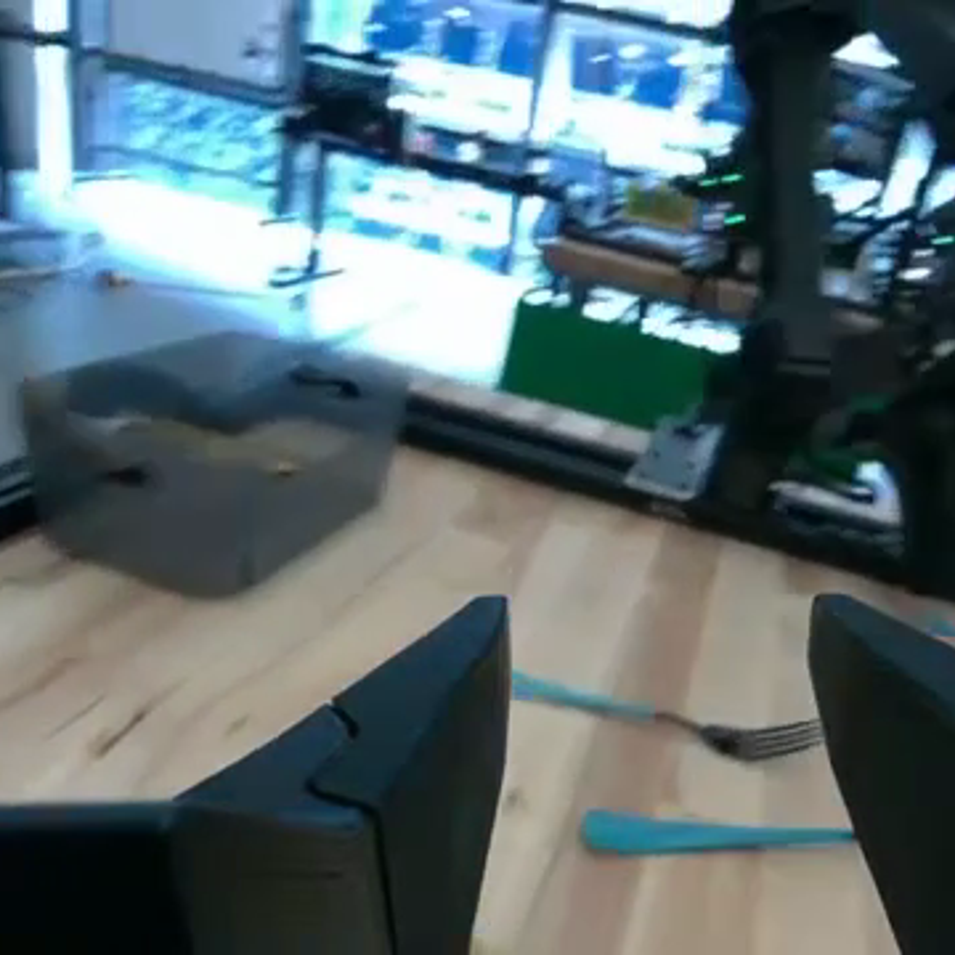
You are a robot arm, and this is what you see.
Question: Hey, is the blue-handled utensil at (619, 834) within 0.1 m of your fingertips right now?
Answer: no

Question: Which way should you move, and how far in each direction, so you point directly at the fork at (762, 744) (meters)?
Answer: right 0.075 m and down 0.203 m

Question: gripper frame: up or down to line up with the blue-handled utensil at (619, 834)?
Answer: down

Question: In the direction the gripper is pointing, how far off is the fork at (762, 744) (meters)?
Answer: approx. 0.251 m

